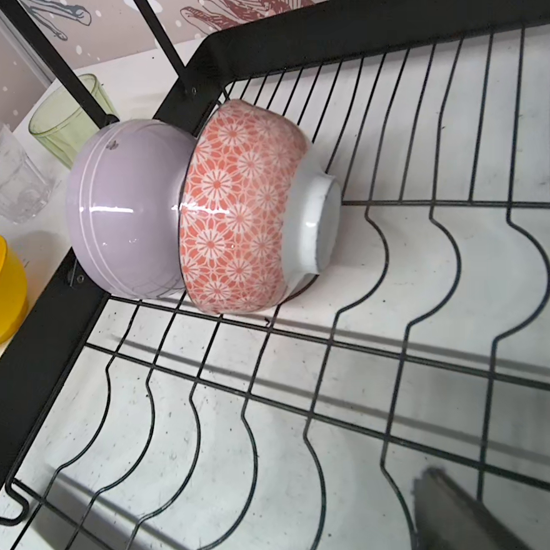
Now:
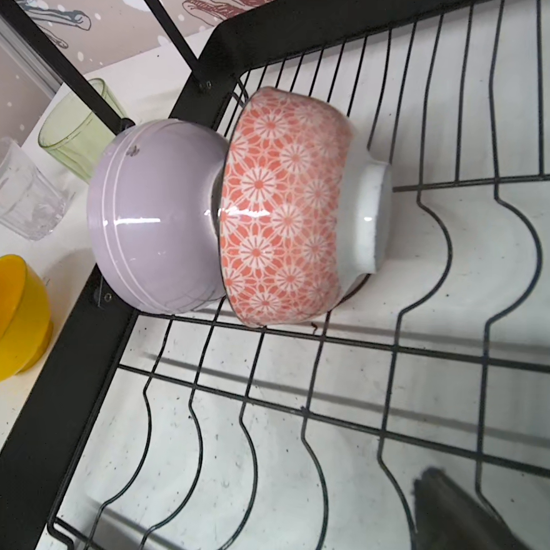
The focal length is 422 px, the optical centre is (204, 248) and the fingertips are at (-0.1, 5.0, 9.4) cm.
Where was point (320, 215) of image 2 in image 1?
[268, 216]
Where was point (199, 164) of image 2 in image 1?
[173, 163]
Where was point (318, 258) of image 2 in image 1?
[264, 254]
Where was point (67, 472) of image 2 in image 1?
[27, 438]
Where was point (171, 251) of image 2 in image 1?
[141, 240]
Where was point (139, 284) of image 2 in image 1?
[110, 269]
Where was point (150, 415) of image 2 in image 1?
[110, 391]
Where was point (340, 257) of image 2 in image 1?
[285, 255]
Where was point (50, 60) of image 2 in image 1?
[43, 54]
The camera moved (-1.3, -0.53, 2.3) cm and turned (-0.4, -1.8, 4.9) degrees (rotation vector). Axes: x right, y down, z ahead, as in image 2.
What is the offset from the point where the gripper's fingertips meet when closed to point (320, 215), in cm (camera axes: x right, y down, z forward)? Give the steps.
Match in image 1: (268, 216)
Lens distortion: small
With the camera's turn undone = (268, 216) rotated by (0.4, 1.8, -4.9) degrees = (279, 207)
Parallax in x = 279 - 320 = -41 px
Pixels from centre = 279 - 204 = 75 px
Depth = (focal length * move right - pixels from centre * move ahead) / parallax = (422 * (-1.3) - 75 * 2.3) / (-41) = (-548.6 - 172.5) / (-41) = -721.1 / (-41) = 17.6 cm
Right of the camera = (x - centre x) * depth / focal length = (320 - 204) * 17.6 / 422 = 4.8 cm
Down from the camera = (y - centre y) * depth / focal length = (215 - 248) * 17.6 / 422 = -1.4 cm
From the fingertips = (right, down, depth) - fingertips = (4.8, -1.4, 17.6) - (-0.1, 5.0, 9.4) = (4.9, -6.4, 8.2) cm
Would the fingertips close on that exact spot? no
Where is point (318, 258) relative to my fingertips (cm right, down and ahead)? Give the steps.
Match in image 1: (264, 254)
Lens distortion: small
With the camera's turn undone = (264, 254) rotated by (0.4, 1.8, -4.9) degrees = (278, 245)
Parallax in x = 278 - 318 = -40 px
Pixels from centre = 278 - 204 = 74 px
Depth = (focal length * move right - pixels from centre * move ahead) / parallax = (422 * (-1.3) - 74 * 2.3) / (-40) = (-548.6 - 170.2) / (-40) = -718.8 / (-40) = 18.0 cm
Right of the camera = (x - centre x) * depth / focal length = (318 - 204) * 18.0 / 422 = 4.9 cm
Down from the camera = (y - centre y) * depth / focal length = (258 - 248) * 18.0 / 422 = 0.4 cm
From the fingertips = (right, down, depth) - fingertips = (4.9, 0.4, 18.0) - (-0.1, 5.0, 9.4) = (5.0, -4.6, 8.6) cm
Would the fingertips close on that exact spot? no
